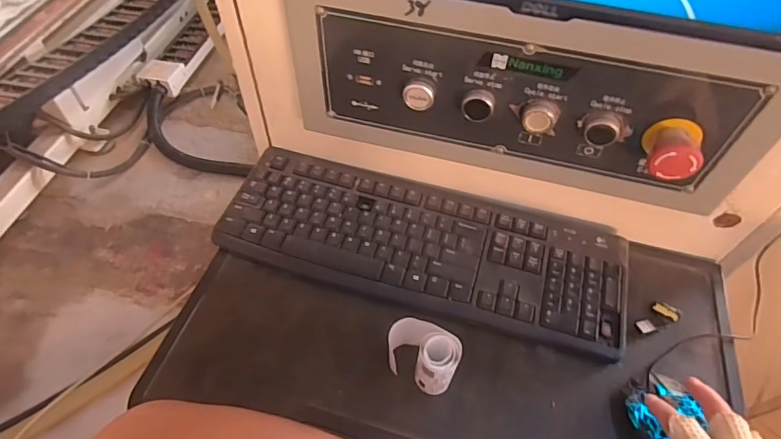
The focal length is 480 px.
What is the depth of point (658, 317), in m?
0.485
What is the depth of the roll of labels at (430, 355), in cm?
43.5
